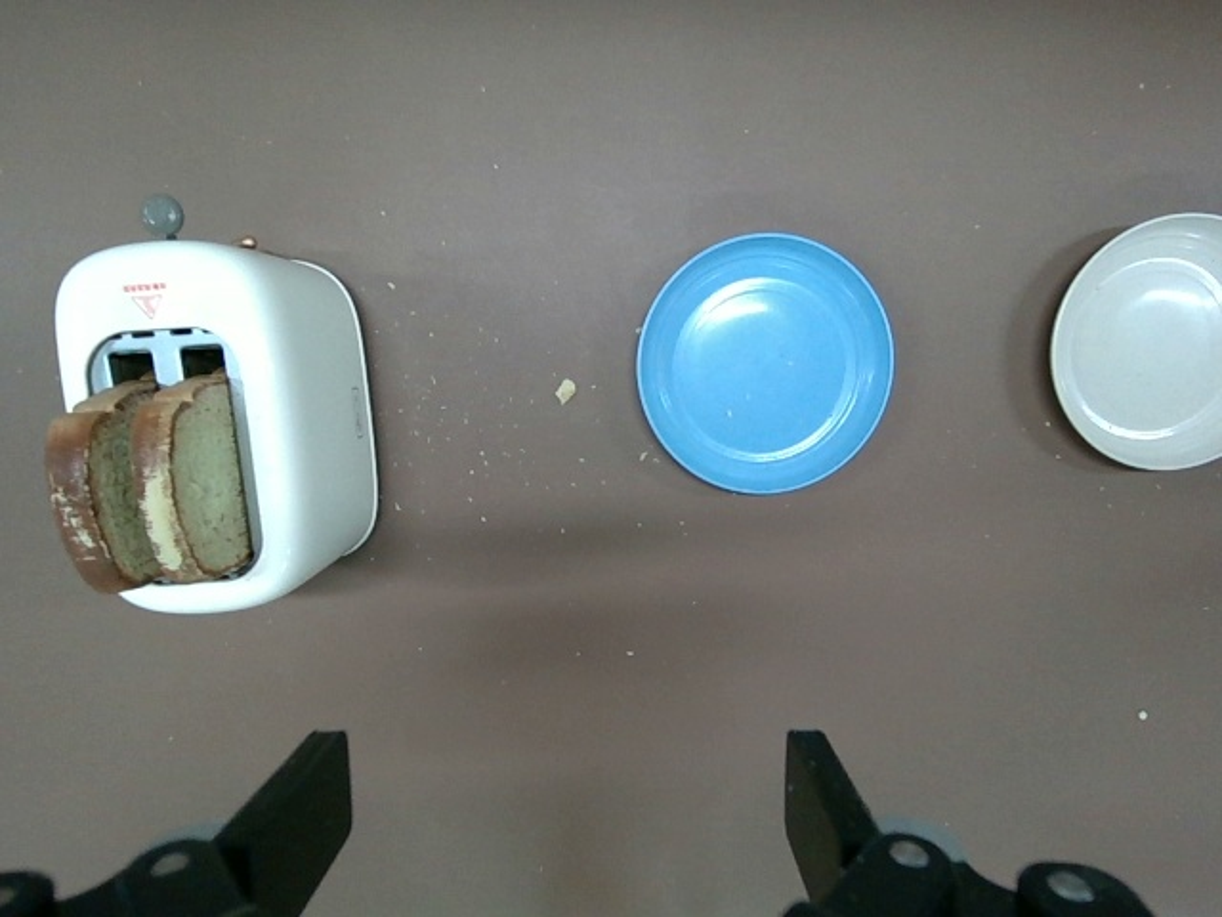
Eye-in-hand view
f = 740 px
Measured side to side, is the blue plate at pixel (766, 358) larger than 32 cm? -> no
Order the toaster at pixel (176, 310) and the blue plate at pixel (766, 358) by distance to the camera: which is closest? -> I'd say the toaster.
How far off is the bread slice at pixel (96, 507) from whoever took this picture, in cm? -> About 36.7 cm from the camera.
